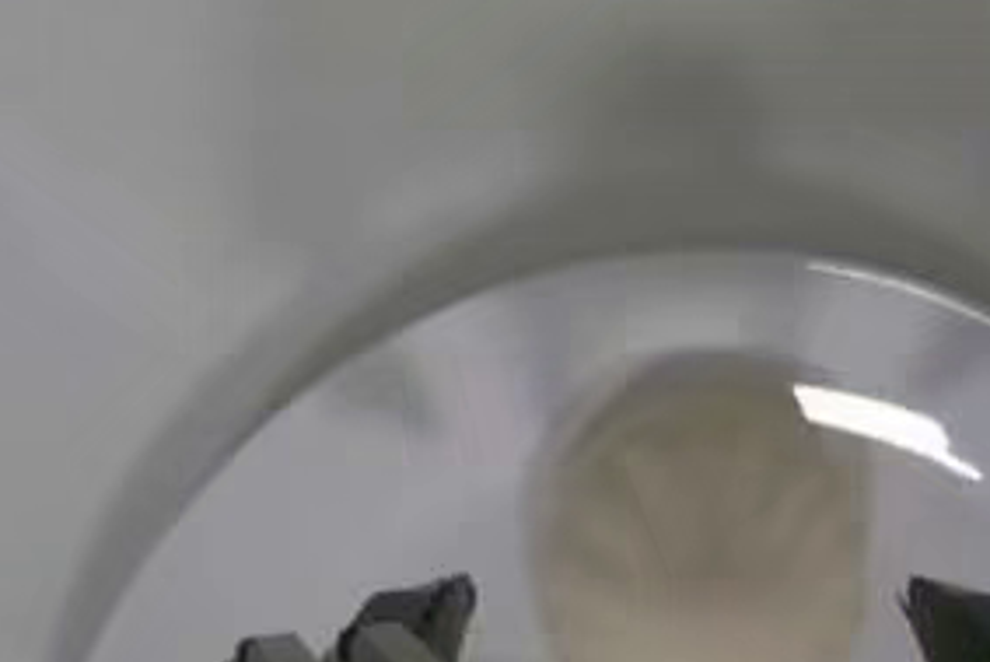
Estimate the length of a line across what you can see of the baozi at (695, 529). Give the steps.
Real size: about 8.3 cm
Opposite edges: (534, 515), (869, 545)
Apparent size = sqrt((869 - 534)^2 + (545 - 515)^2) = 336 px
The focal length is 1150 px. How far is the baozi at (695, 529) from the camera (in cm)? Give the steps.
Depth = focal length * real size / apparent size = 1150 * 8.3 / 336 = 28.4 cm
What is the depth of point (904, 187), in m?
0.30
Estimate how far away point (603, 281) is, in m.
0.27
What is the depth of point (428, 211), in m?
0.29
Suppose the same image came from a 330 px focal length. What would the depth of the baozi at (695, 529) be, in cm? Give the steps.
Depth = focal length * real size / apparent size = 330 * 8.3 / 336 = 8.2 cm
